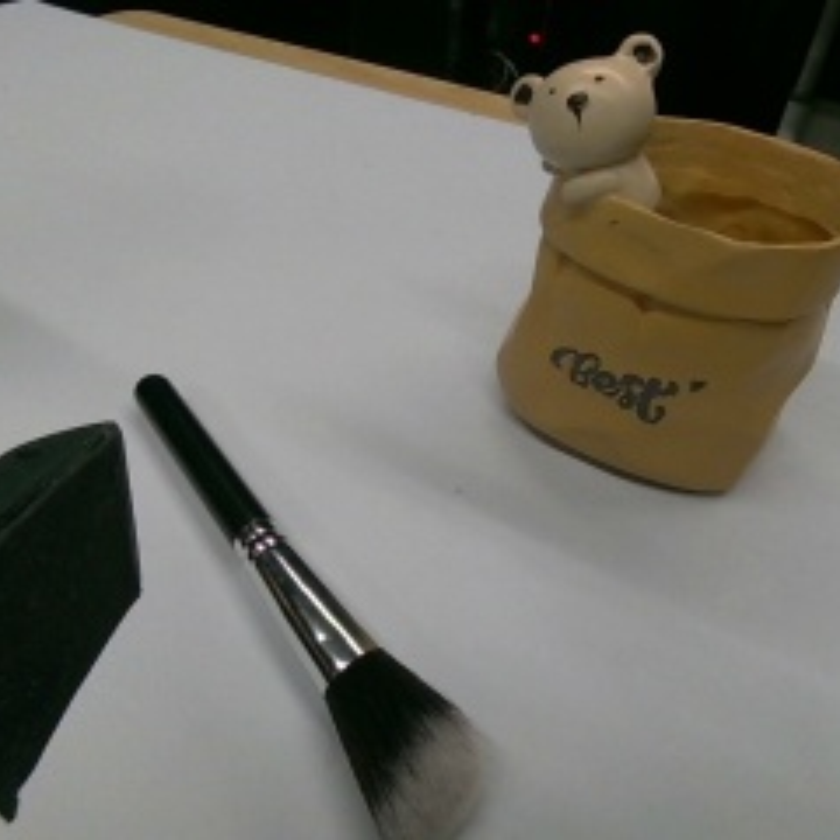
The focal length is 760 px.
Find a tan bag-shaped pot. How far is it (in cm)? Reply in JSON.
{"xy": [673, 330], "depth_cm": 17.5}
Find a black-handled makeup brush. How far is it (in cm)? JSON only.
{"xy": [274, 561], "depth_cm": 17.3}
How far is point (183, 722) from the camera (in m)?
0.155
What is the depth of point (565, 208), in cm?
17.9
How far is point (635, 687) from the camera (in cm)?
16.4
